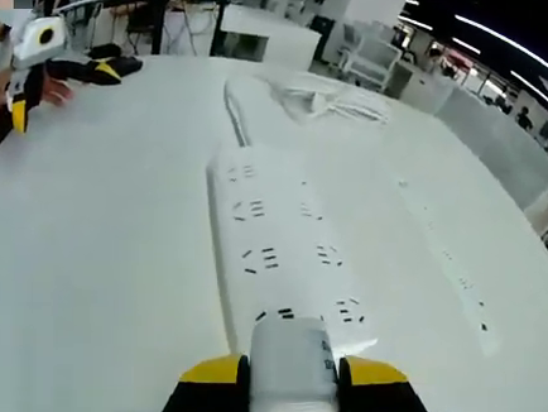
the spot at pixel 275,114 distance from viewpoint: 0.41m.
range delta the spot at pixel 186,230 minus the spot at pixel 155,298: 0.05m.
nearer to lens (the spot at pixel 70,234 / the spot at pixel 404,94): The spot at pixel 70,234.
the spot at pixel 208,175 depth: 0.27m.
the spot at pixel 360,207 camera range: 0.29m.
